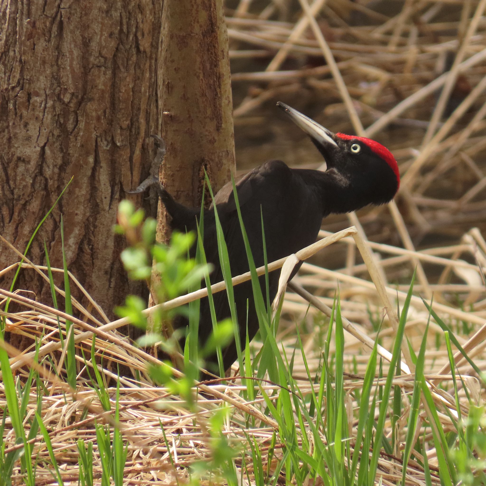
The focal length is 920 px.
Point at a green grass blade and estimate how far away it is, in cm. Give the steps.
Location: (227, 277)
Endpoints: (205, 174), (242, 369)
Size in pixels = √((242 - 205)² + (369 - 174)²) = 198 px
True size ≈ 16.8 cm
Depth = focal length × true size / size in pixels = 920 × 16.8 / 198 = 78.1 cm
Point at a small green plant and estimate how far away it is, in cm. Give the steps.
Location: (166, 289)
Endpoints: (129, 202), (191, 400)
Size in pixels = √((191 - 129)² + (400 - 202)²) = 207 px
True size ≈ 13.9 cm
Depth = focal length × true size / size in pixels = 920 × 13.9 / 207 = 61.8 cm
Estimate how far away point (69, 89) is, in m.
0.95
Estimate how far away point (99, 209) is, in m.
0.98
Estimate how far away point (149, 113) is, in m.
1.00
